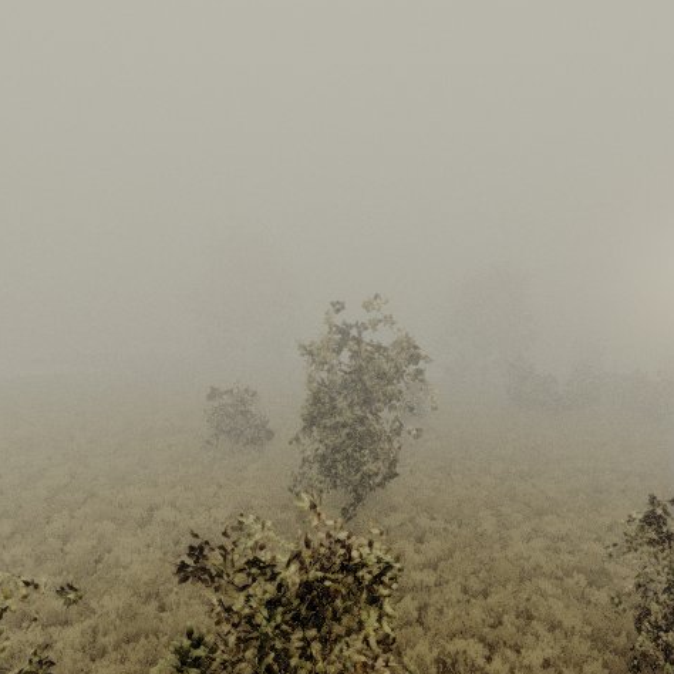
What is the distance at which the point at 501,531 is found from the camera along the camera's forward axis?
45.9 ft

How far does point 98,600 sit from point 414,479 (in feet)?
34.4

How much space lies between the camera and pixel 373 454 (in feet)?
43.2

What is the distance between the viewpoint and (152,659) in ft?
28.5

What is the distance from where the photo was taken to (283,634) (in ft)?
19.7

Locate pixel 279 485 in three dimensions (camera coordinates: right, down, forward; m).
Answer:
(-1.98, 5.39, 17.17)

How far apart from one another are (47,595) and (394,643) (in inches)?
316

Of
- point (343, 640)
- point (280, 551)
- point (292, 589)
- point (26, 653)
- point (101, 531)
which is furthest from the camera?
point (101, 531)

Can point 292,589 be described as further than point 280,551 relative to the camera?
No

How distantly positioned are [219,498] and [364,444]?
18.5 ft

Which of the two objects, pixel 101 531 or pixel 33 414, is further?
pixel 33 414

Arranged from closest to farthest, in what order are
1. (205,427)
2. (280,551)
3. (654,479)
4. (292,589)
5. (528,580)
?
(292,589)
(528,580)
(280,551)
(654,479)
(205,427)

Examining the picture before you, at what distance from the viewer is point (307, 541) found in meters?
5.64

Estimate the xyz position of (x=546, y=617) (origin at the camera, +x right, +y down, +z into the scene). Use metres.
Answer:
(4.56, 6.05, 9.68)

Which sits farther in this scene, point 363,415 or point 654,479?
point 654,479

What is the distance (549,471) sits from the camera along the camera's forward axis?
20085mm

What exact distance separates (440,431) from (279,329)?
114ft

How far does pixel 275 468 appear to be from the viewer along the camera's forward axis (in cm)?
1914
